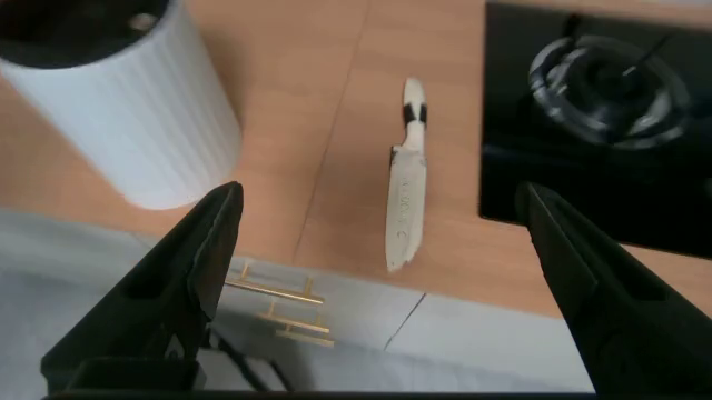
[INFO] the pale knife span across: 4.4 centimetres
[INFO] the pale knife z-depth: 42.9 centimetres
